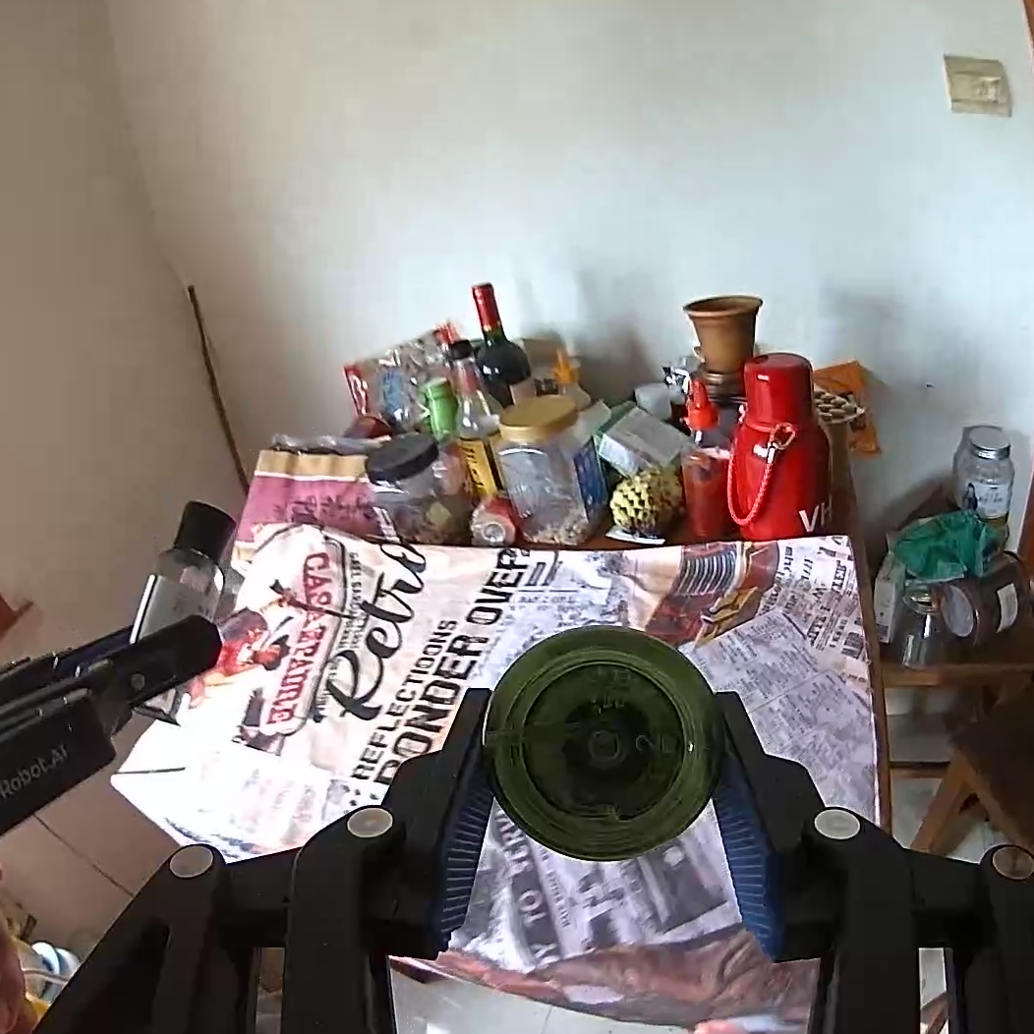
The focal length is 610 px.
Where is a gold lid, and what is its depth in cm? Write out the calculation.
Position in the image: (544, 417)
Edges: (499, 428), (577, 409)
Size in pixels = √((577 − 499)² + (428 − 409)²) = 80 px
True size ≈ 8.6 cm
Depth = focal length × true size ÷ size in pixels = 610 × 8.6 ÷ 80 = 65.6 cm
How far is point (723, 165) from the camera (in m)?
0.65
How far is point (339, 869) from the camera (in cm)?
6.5
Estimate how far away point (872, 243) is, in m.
0.66
